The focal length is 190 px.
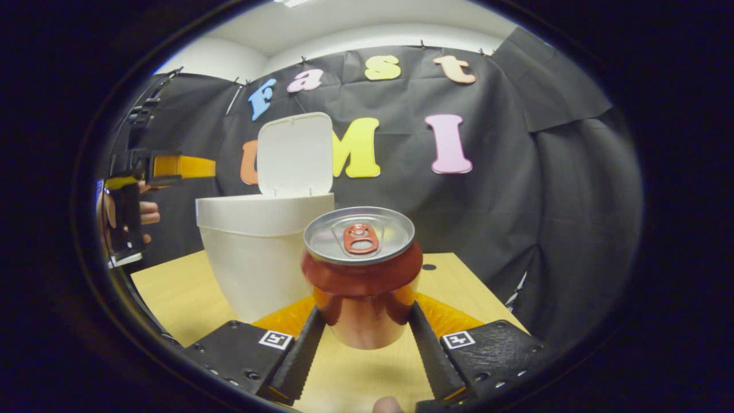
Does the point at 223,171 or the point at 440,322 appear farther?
the point at 223,171

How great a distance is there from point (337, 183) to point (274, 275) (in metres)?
0.599

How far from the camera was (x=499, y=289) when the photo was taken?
2.060 feet

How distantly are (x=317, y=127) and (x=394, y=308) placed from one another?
36.8 centimetres

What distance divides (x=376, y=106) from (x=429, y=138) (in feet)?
0.956

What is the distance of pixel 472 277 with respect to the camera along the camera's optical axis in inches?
17.76

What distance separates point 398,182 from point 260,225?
0.573 meters

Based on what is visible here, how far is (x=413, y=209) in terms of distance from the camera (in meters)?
0.673

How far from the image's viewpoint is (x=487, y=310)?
28.8 centimetres

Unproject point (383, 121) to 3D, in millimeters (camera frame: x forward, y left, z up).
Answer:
(677, -66, 431)

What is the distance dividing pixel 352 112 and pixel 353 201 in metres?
0.459

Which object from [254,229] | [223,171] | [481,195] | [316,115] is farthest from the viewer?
[223,171]

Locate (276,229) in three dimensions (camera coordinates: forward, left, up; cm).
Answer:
(17.6, 9.8, -2.0)

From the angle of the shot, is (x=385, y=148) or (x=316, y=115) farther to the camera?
(x=385, y=148)

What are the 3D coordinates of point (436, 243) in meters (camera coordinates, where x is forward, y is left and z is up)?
(0.681, -0.270, -0.140)

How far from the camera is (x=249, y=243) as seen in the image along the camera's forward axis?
0.172m

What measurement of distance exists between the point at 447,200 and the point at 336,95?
2.504ft

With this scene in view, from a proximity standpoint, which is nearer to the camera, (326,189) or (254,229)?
(254,229)

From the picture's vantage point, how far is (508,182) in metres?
0.561

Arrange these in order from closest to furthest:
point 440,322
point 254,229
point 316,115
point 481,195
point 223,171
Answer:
point 440,322, point 254,229, point 316,115, point 481,195, point 223,171

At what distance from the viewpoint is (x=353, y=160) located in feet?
2.351

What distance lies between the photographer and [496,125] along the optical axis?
54.0cm

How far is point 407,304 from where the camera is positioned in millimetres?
94
